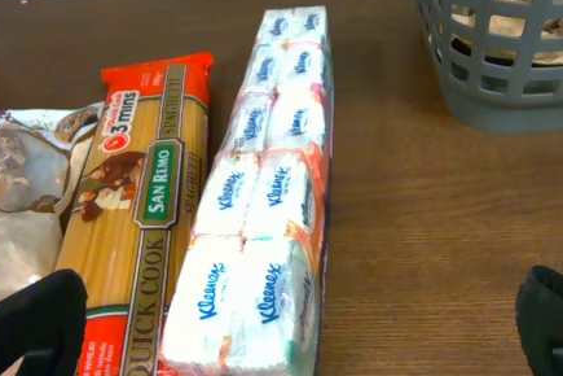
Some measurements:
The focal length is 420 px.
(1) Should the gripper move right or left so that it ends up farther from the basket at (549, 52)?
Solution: left
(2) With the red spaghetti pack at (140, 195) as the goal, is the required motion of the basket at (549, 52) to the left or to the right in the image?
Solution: left
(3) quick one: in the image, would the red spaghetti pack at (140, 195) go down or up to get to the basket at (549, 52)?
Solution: up
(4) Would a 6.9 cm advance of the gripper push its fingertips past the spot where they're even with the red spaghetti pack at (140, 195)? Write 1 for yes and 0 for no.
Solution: 0
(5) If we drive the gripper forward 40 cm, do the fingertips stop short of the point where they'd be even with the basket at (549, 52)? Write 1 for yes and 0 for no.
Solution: 0
